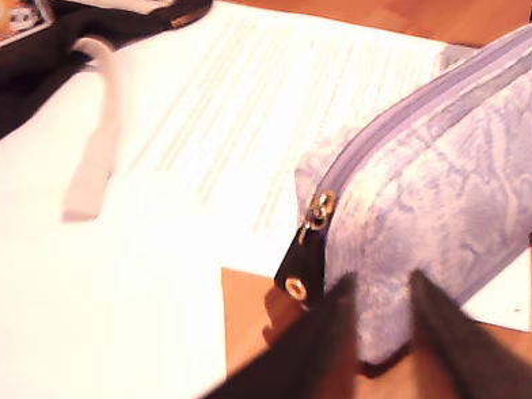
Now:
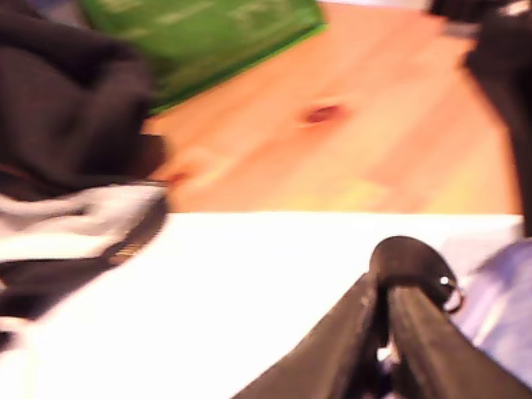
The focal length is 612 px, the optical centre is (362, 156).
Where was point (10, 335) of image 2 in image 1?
[84, 59]
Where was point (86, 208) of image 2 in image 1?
out of view
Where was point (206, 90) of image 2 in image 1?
out of view
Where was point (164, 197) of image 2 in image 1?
out of view
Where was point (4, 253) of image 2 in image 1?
out of view
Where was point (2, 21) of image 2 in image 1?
out of view
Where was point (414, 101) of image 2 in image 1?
out of view
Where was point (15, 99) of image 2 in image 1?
out of view
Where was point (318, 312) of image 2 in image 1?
[360, 87]
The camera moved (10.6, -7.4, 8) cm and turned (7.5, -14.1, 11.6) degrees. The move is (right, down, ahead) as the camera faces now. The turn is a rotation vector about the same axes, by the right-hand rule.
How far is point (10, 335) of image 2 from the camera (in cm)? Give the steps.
In image 1: (84, 59)
Lens distortion: small
Without the rotation = (84, 59) rotated by (-7.5, 14.1, -11.6) degrees = (246, 182)
Disparity in x = 246 - 10 = 236 px
Pixels from centre = 246 - 362 = -116 px
Depth = (focal length * move right - pixels from centre * move ahead) / disparity = (612 * 10.6 - (-116) * 8) / 236 = (6487.2 - (-928)) / 236 = 7415.2 / 236 = 31.4 cm
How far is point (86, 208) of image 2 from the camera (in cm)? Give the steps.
In image 1: out of view, so can't triangulate
Estimated depth ~ 36.5 cm
